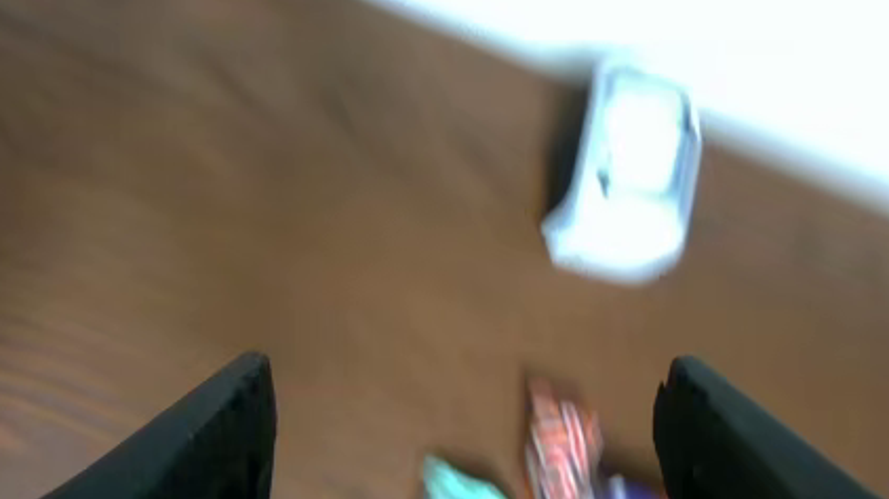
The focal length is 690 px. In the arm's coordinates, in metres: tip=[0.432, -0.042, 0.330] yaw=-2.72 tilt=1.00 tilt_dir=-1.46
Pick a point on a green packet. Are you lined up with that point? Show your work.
Green packet: at (479, 497)
Where the gripper would land, going straight down: (190, 469)
Error right in the picture ≈ 0.171 m
Error up in the picture ≈ -0.012 m
Picture right, in the arm's axes = (cos(yaw), sin(yaw)) = (cos(-2.72), sin(-2.72)) = (-0.912, -0.409)
Picture up, in the arm's axes = (-sin(yaw), cos(yaw)) = (0.409, -0.912)
Move = error right × picture right + error up × picture up = 0.171 × (-0.912, -0.409) + (-0.012) × (0.409, -0.912) = (-0.161, -0.059) m
Target = tip + move = (0.432, -0.042) + (-0.161, -0.059) = (0.271, -0.101) m
Length of the move = √((-0.161)² + (-0.059)²) = 0.171 m
Lined up (within 0.02 m)? 0.171 ≥ 0.02, so no
